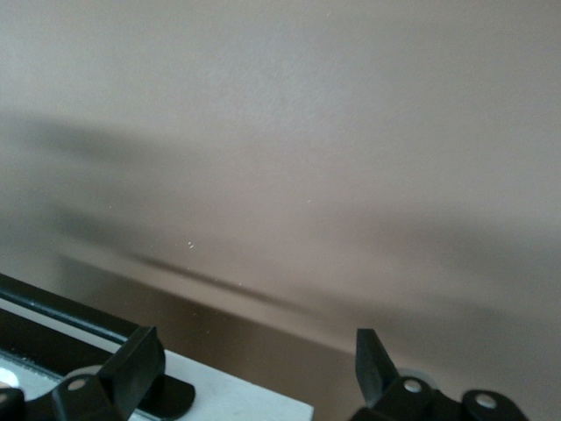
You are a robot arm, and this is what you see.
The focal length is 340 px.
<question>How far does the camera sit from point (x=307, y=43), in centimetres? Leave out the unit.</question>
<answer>27.0</answer>
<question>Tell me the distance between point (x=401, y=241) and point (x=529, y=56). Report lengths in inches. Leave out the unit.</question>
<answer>6.2</answer>
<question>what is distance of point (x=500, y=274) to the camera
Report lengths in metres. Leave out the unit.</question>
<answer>0.258</answer>
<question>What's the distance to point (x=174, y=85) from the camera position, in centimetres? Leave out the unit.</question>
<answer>30.7</answer>
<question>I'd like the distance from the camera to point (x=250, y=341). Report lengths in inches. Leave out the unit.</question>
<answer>12.9</answer>
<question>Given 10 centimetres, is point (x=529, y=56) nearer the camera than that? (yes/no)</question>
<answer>no</answer>
